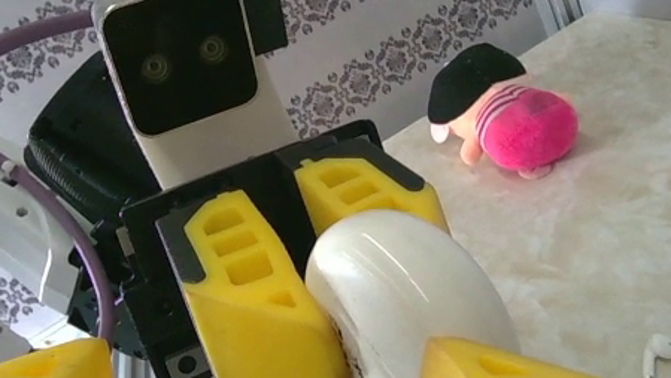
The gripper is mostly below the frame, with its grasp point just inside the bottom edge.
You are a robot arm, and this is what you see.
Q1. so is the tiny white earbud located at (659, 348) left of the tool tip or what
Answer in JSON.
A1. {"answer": false}

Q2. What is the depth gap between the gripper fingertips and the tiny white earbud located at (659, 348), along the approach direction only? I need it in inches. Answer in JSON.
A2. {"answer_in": 8.0}

